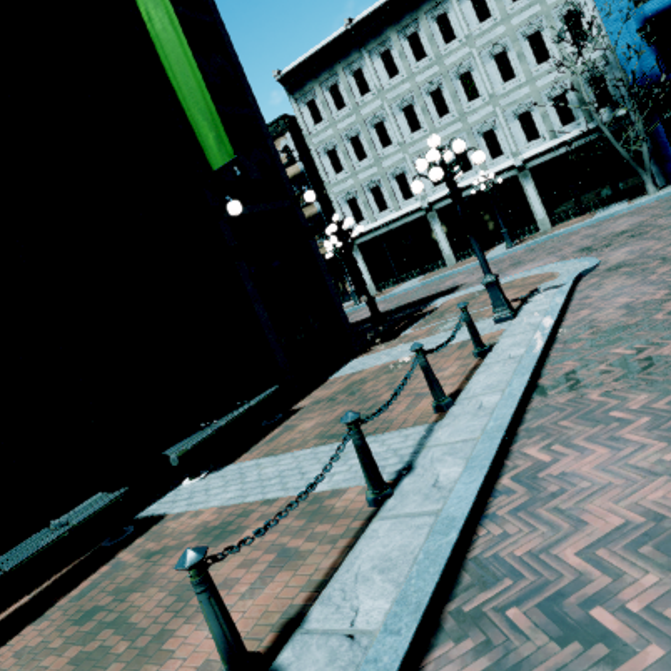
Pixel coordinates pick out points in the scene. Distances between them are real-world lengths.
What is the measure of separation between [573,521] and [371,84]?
27603mm

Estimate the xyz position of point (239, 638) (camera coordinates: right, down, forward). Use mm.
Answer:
(-581, 1808, 3390)

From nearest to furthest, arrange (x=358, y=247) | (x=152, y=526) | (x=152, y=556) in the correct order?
(x=152, y=556)
(x=152, y=526)
(x=358, y=247)

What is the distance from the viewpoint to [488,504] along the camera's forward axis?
14.6 ft

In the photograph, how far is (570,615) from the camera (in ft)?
10.0

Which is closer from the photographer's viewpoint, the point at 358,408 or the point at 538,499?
the point at 538,499

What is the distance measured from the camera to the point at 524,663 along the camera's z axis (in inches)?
114

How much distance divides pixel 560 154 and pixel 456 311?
49.3ft

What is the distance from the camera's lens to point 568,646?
2867 millimetres

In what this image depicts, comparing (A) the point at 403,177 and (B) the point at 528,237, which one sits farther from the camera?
(A) the point at 403,177

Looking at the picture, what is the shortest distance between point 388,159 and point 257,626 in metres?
26.8

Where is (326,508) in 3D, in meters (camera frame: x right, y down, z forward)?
(-0.09, 1.66, 5.39)

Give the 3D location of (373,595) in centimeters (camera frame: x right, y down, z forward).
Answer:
(25, 170, 371)

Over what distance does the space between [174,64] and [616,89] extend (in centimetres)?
2016

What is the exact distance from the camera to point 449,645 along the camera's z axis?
321cm

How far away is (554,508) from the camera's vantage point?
159 inches

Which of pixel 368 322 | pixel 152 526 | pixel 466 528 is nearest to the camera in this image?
pixel 466 528

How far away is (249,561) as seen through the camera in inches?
196

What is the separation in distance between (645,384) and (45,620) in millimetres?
6451

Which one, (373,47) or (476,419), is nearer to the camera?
(476,419)

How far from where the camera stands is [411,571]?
148 inches

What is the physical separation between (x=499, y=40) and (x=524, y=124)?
401cm

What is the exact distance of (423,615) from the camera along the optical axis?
3.32m
